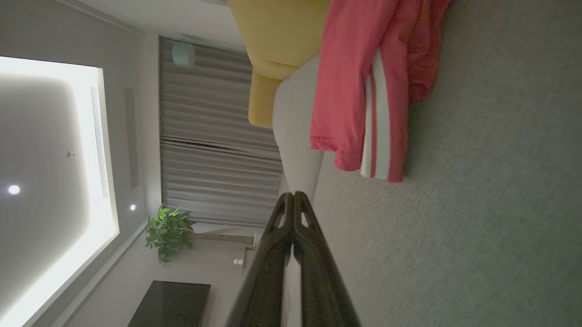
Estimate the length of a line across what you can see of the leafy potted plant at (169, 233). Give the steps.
Real size ≈ 74.0 cm
Edge pixels: (166, 262), (172, 211)
Size in pixels = √((172 - 166)² + (262 - 211)²) = 51 px
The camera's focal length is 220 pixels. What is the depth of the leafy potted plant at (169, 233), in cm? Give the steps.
Depth = focal length · real size / size in pixels = 220 · 74.0 / 51 = 319.2 cm
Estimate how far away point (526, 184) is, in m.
0.102
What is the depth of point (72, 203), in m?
2.291
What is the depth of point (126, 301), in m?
2.520
